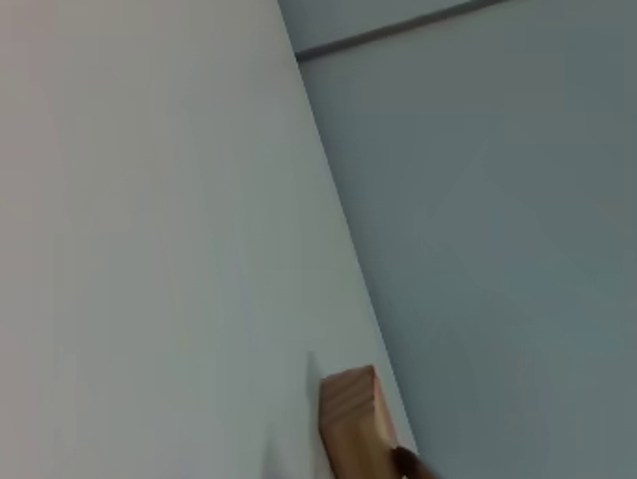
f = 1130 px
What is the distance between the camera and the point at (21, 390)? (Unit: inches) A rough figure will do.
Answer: 5 in
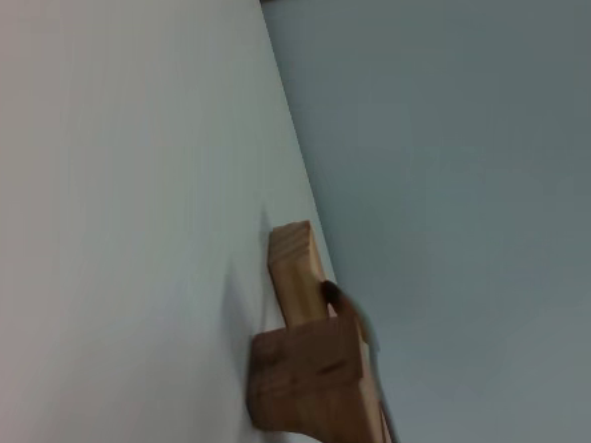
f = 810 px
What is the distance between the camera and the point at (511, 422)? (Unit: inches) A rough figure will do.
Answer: 23 in
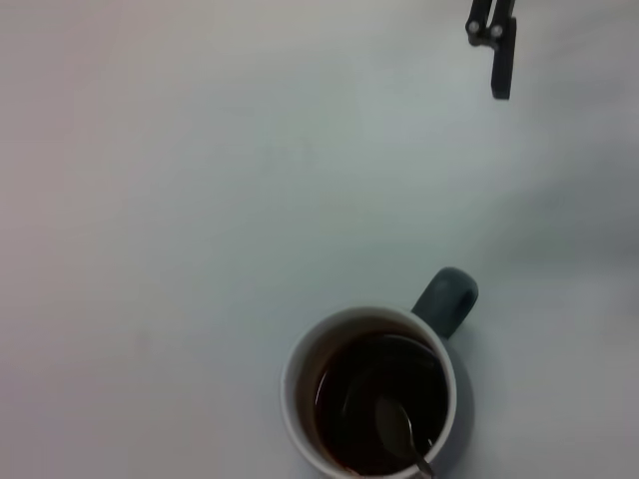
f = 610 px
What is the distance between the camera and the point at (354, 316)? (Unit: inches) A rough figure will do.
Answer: 11 in
